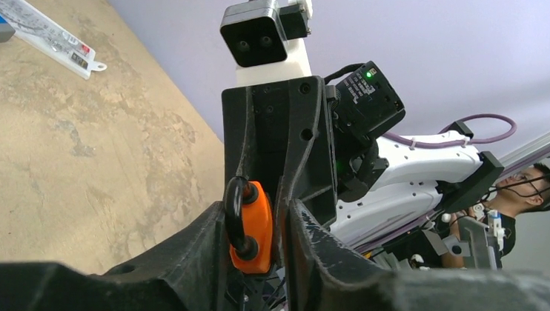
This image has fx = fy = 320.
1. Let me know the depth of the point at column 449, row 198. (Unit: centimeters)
48.2 centimeters
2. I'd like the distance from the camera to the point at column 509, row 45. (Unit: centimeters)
62.9 centimeters
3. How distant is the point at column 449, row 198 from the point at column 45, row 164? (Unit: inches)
21.0 inches
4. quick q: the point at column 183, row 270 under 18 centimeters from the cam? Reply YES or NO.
YES
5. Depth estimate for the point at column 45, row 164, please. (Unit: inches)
13.3 inches
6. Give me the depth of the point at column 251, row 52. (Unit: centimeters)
23.7 centimeters
